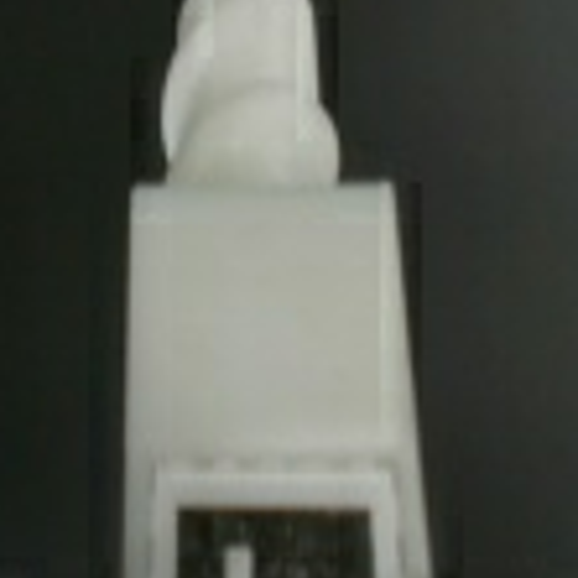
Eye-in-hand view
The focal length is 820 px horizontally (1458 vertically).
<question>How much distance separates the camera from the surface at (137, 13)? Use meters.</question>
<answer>0.176 m.</answer>
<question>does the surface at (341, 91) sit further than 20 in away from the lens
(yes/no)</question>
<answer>No.</answer>
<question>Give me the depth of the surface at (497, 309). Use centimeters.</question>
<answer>18.7 cm.</answer>
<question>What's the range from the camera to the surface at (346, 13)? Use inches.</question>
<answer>7.2 in.</answer>
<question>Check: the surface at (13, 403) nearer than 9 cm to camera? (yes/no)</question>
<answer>No.</answer>
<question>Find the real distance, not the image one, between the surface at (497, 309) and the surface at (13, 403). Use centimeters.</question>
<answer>10.6 cm.</answer>
